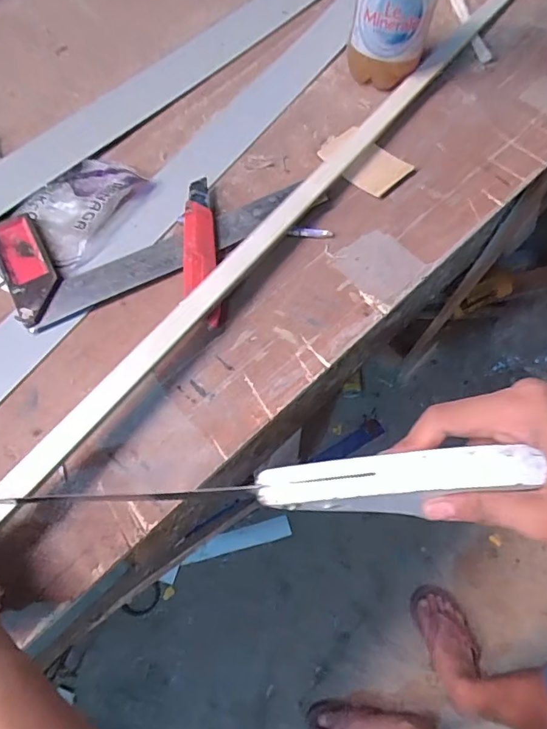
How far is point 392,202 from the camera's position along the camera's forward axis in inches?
19.33

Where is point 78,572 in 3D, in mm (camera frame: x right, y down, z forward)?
(-135, 144, 336)

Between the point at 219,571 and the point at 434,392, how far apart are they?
2.469 ft

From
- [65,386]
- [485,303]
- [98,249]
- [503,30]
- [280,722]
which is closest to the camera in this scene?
[65,386]

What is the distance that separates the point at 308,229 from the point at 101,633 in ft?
3.252

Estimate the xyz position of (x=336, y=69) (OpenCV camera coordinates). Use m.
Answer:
(0.076, -0.354, 0.576)

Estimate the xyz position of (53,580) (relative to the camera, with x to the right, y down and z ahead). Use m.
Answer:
(-0.152, 0.150, 0.334)

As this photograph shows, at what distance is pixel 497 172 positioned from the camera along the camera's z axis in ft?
1.677

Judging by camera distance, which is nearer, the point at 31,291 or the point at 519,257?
the point at 31,291

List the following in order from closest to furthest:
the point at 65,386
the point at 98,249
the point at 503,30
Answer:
the point at 65,386, the point at 98,249, the point at 503,30

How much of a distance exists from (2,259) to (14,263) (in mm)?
14

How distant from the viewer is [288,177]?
0.505 meters

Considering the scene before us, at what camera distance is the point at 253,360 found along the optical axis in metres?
0.411

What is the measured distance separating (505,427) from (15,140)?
0.555 metres

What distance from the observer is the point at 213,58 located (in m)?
0.596

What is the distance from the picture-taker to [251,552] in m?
1.121

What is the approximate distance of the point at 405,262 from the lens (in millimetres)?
458

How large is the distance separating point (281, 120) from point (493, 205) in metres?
0.245

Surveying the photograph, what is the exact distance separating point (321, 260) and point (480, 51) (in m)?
0.374

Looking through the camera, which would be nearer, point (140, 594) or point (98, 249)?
point (98, 249)

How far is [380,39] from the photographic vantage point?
0.504 m

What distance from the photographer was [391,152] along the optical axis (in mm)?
517

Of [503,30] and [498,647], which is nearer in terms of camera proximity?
[503,30]
